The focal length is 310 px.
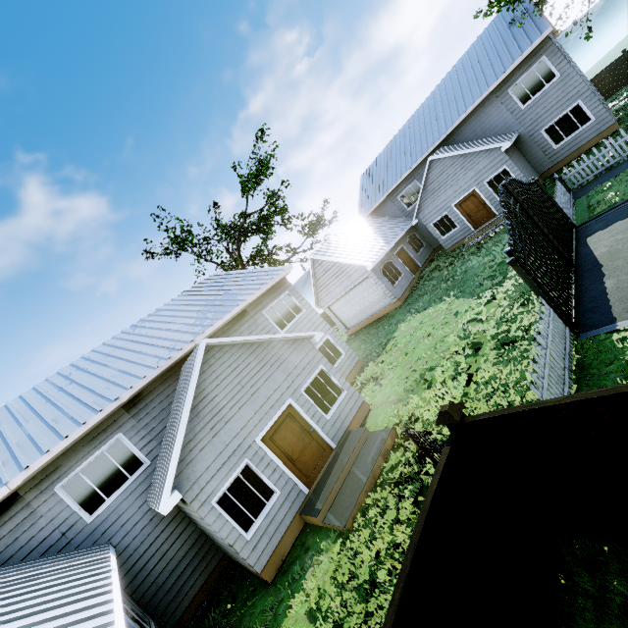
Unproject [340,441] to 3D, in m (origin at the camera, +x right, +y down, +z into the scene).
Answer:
(0.87, 4.25, 10.49)

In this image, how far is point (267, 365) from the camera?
1025 centimetres

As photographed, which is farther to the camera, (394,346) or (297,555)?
(394,346)

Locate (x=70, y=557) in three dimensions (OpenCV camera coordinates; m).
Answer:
(-5.94, 5.94, 7.65)

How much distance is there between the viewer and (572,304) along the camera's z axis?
8.16m

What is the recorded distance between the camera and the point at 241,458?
8.70 metres

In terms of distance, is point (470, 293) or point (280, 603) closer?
point (280, 603)

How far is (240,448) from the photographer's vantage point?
878 cm

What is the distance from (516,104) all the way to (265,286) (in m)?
18.1

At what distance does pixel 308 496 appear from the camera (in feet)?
30.3

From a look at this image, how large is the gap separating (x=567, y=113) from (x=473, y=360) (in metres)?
17.2

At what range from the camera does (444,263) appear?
20641 millimetres

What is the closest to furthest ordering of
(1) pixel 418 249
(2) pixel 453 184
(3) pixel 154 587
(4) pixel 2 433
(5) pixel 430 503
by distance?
(5) pixel 430 503 → (3) pixel 154 587 → (4) pixel 2 433 → (2) pixel 453 184 → (1) pixel 418 249

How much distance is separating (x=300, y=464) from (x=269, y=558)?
7.80 ft

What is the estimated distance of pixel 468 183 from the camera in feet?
62.6

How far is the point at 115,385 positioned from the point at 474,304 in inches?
535

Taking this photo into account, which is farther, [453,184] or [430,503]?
[453,184]

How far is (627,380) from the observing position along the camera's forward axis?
5555 mm

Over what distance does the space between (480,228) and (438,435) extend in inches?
659

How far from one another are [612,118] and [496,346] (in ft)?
54.9

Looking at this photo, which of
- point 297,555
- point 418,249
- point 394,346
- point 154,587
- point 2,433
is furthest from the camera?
point 418,249

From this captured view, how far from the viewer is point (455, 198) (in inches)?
784

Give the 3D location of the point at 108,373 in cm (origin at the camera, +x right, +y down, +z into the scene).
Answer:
(-770, 222, 1176)
